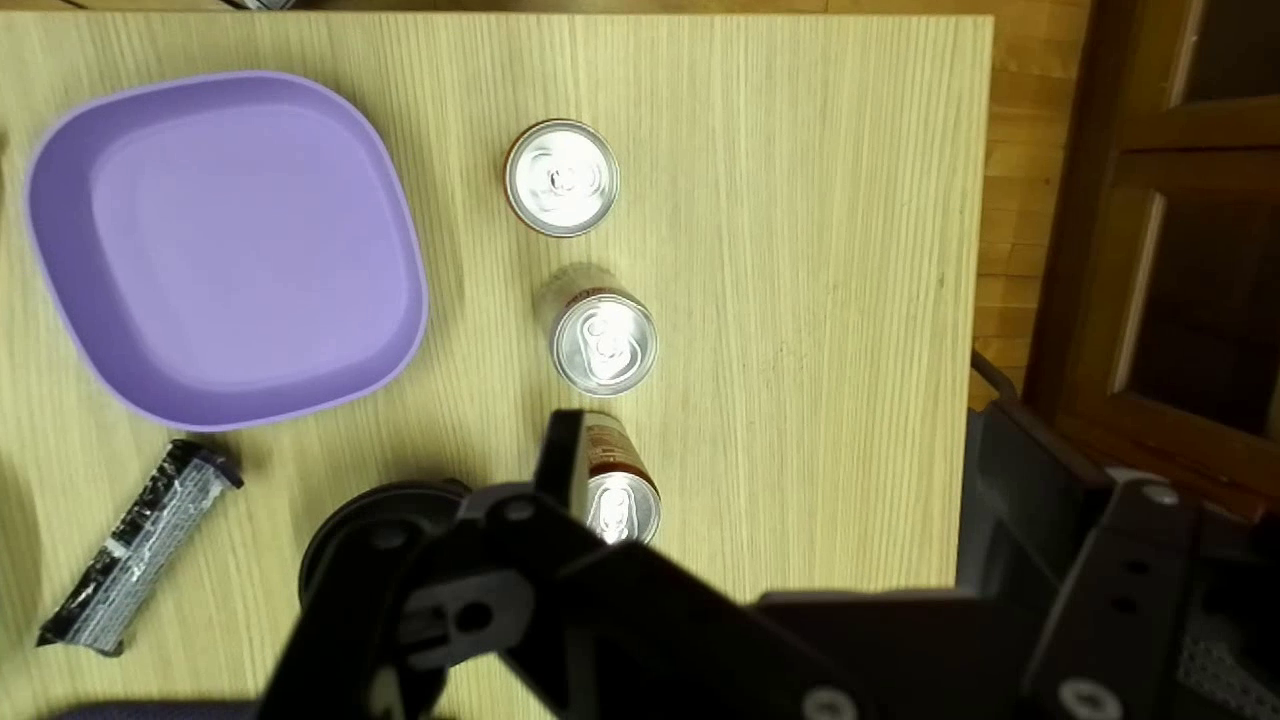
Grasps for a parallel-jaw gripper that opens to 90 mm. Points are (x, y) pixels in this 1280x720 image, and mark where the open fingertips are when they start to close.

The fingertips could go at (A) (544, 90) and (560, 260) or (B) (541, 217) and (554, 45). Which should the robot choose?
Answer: A

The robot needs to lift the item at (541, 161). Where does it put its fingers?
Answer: [[553, 251], [559, 102]]

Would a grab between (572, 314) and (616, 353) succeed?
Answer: No

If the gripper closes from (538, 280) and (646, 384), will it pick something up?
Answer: Yes

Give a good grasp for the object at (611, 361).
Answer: [[539, 372], [653, 292]]

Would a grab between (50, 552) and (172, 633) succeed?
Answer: Yes

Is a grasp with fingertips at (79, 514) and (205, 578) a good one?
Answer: Yes

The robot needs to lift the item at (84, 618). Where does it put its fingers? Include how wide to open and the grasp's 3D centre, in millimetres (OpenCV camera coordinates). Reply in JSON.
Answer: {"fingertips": [[95, 526], [188, 570]], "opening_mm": 57, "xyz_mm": [-303, 119, 440]}

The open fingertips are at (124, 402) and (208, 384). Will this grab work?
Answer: No

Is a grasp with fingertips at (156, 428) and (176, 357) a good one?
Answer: Yes

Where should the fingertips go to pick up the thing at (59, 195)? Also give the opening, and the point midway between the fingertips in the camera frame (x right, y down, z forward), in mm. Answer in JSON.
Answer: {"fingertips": [[118, 51], [184, 157]], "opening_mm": 57, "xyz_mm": [-261, -130, 386]}

